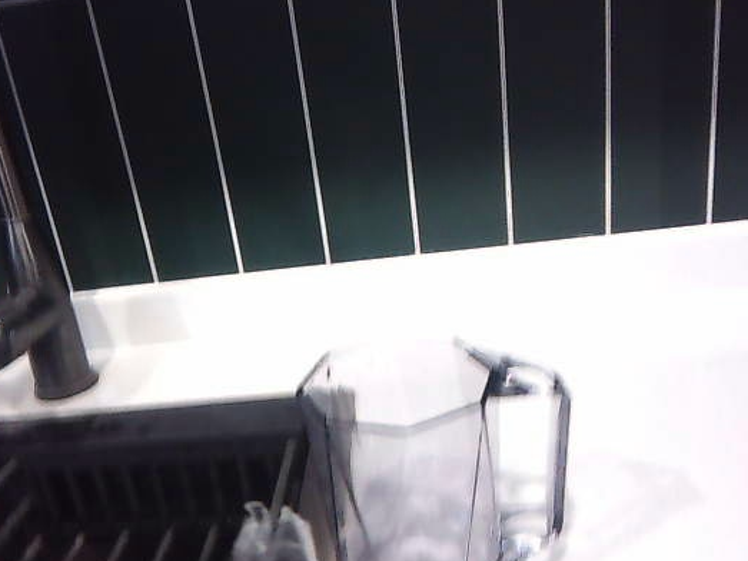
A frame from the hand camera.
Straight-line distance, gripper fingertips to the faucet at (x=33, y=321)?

43 cm

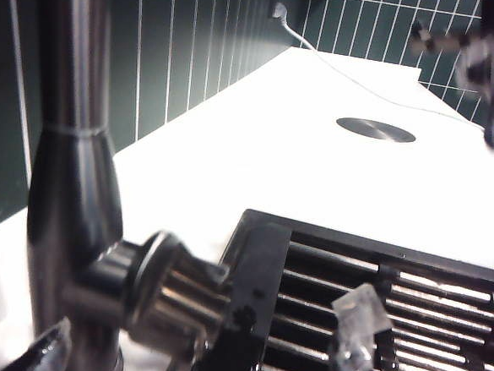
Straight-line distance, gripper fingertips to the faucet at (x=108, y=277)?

8 cm

